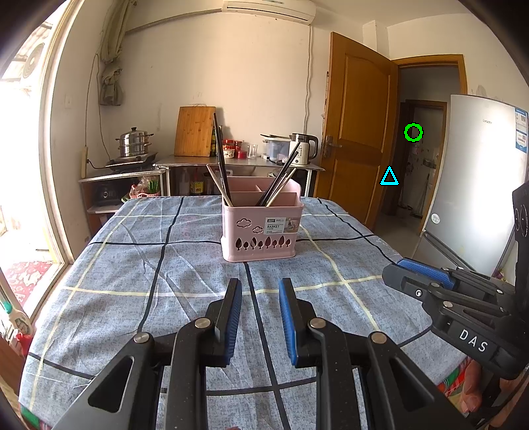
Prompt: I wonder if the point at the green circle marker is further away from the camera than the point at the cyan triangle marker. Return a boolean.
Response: True

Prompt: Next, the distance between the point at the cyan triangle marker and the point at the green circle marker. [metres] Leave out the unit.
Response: 1.862

